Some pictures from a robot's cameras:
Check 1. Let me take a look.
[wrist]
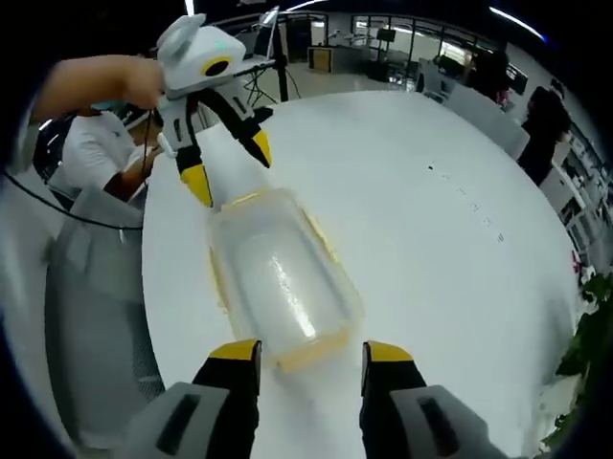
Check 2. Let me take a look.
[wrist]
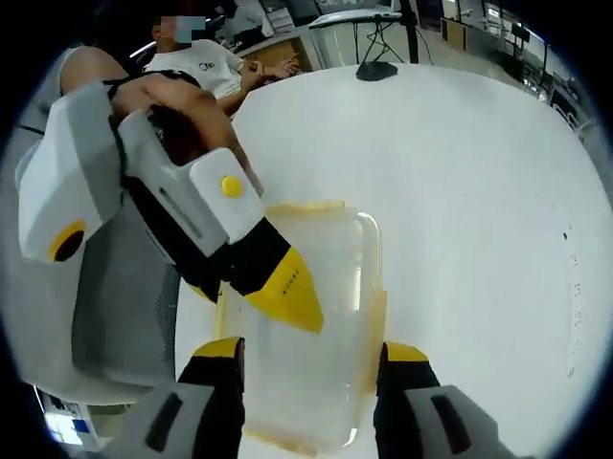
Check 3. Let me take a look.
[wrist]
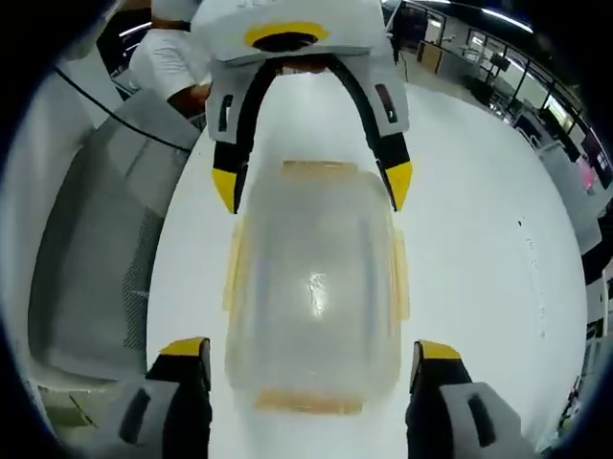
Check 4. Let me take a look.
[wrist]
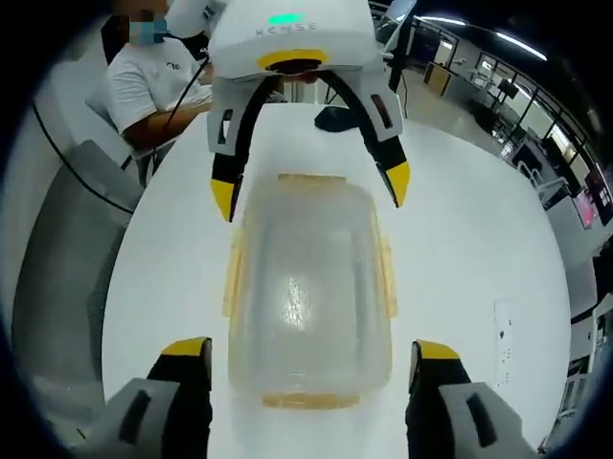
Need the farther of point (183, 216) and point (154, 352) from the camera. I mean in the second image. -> point (154, 352)
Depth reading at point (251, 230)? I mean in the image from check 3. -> 22 centimeters
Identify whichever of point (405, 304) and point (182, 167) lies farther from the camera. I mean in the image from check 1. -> point (405, 304)
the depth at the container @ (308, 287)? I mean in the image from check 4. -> 20 centimeters
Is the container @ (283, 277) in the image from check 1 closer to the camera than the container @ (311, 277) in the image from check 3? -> no
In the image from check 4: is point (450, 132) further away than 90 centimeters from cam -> yes
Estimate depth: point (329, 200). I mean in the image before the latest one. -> 23 centimeters
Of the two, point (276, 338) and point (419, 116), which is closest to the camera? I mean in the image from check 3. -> point (276, 338)
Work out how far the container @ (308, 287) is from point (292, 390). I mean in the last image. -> 11 centimeters
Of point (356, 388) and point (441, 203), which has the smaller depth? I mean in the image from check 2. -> point (356, 388)
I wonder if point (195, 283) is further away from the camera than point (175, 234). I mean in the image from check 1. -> no
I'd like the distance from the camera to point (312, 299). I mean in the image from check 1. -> 23 centimeters
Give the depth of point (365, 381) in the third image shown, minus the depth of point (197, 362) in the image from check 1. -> -4 centimeters
